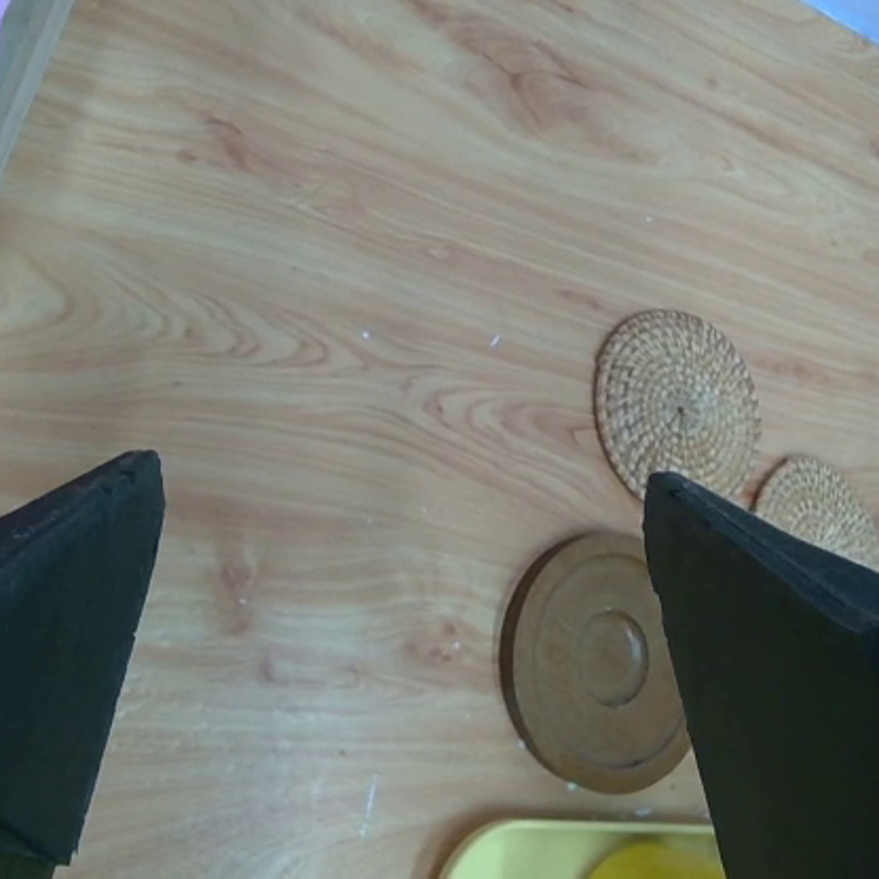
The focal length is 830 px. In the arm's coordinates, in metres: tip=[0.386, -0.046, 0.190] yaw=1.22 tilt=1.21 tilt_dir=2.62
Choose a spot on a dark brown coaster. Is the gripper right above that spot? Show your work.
Dark brown coaster: at (586, 666)
Spot straight below the gripper: (200, 555)
Gap right in the picture ~ 0.170 m
Gap up in the picture ~ -0.037 m
Picture right, in the arm's axes = (cos(yaw), sin(yaw)) = (cos(1.22), sin(1.22)) = (0.344, 0.939)
Picture up, in the arm's axes = (-sin(yaw), cos(yaw)) = (-0.939, 0.344)
Move = gap right * picture right + gap up * picture up = 0.170 * (0.344, 0.939) + (-0.037) * (-0.939, 0.344) = (0.093, 0.147) m
Goal = tip + move = (0.386, -0.046) + (0.093, 0.147) = (0.479, 0.101) m
Length of the move = sqrt(0.093**2 + 0.147**2) = 0.174 m
Lined up (within 0.02 m)? 0.174 >= 0.02, so no
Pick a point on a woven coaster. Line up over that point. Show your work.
Woven coaster: at (675, 398)
Spot straight below the gripper: (200, 555)
Gap right in the picture ~ 0.227 m
Gap up in the picture ~ 0.093 m
Picture right, in the arm's axes = (cos(yaw), sin(yaw)) = (cos(1.22), sin(1.22)) = (0.344, 0.939)
Picture up, in the arm's axes = (-sin(yaw), cos(yaw)) = (-0.939, 0.344)
Move = gap right * picture right + gap up * picture up = 0.227 * (0.344, 0.939) + 0.093 * (-0.939, 0.344) = (-0.009, 0.245) m
Goal = tip + move = (0.386, -0.046) + (-0.009, 0.245) = (0.377, 0.199) m
Length of the move = sqrt((-0.009)**2 + 0.245**2) = 0.245 m
Lined up before moving (within 0.02 m)? 0.245 >= 0.02, so no
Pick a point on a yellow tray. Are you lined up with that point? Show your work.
Yellow tray: at (514, 848)
Spot straight below the gripper: (200, 555)
Gap right in the picture ~ 0.136 m
Gap up in the picture ~ -0.106 m
Picture right, in the arm's axes = (cos(yaw), sin(yaw)) = (cos(1.22), sin(1.22)) = (0.344, 0.939)
Picture up, in the arm's axes = (-sin(yaw), cos(yaw)) = (-0.939, 0.344)
Move = gap right * picture right + gap up * picture up = 0.136 * (0.344, 0.939) + (-0.106) * (-0.939, 0.344) = (0.146, 0.091) m
Goal = tip + move = (0.386, -0.046) + (0.146, 0.091) = (0.532, 0.045) m
Length of the move = sqrt(0.146**2 + 0.091**2) = 0.172 m
Lined up (within 0.02 m)? 0.172 >= 0.02, so no
